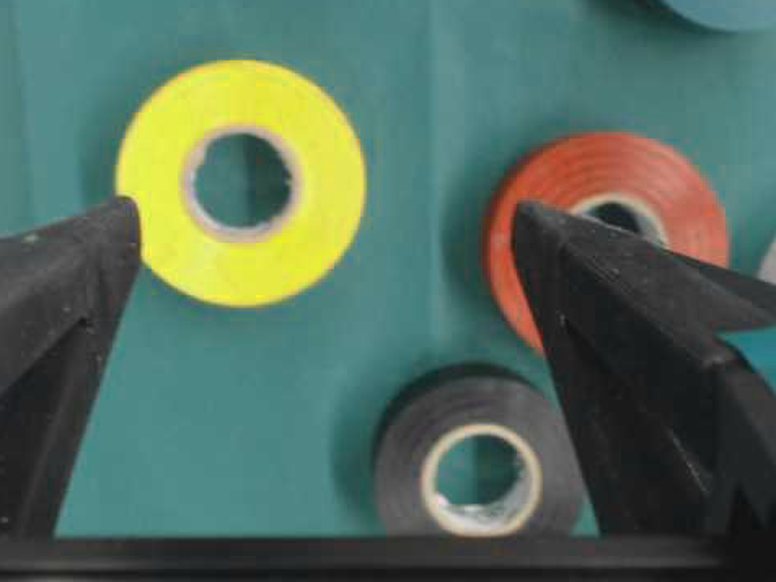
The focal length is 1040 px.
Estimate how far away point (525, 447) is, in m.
0.323
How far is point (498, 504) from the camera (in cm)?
33.8
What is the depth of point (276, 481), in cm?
34.0
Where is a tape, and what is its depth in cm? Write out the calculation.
Pixel: (224, 264)
Edge pixels: (201, 67), (286, 296)
Size in the image = √((286 - 201)² + (296 - 67)²) = 244 px
Real size ≈ 7.4 cm
Distance from the camera = focal length × real size / size in the image = 1040 × 7.4 / 244 = 31.5 cm
